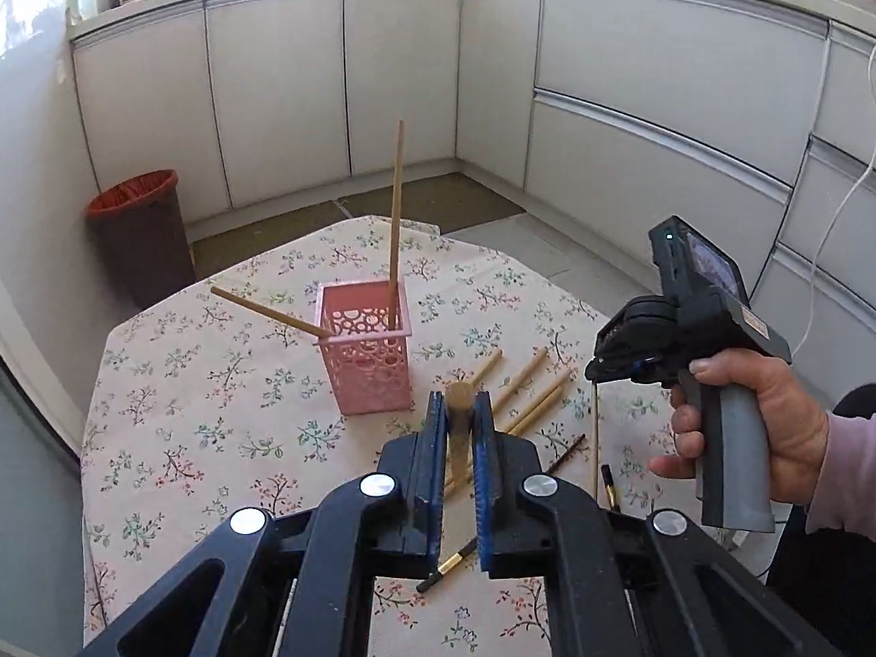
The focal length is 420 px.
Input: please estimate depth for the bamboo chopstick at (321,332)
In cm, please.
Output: I'd estimate 30.1 cm.
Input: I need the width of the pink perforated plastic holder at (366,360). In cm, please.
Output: Approximately 6.9 cm.
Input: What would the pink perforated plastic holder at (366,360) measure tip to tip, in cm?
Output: around 11.9 cm
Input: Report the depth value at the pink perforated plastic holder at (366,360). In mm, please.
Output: Maybe 329 mm.
